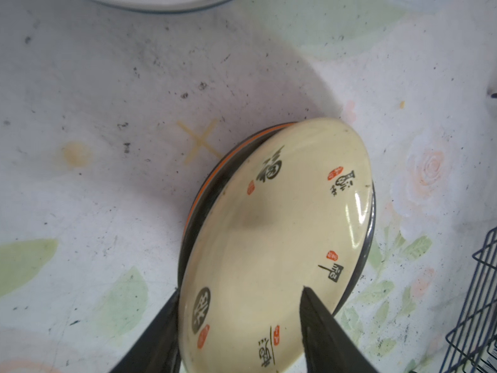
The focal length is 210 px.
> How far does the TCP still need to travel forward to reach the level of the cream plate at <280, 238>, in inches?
~1.7 inches
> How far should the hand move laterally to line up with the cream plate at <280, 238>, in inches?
Right by 0.9 inches
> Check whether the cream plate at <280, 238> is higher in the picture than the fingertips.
Yes
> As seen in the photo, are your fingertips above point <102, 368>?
Yes
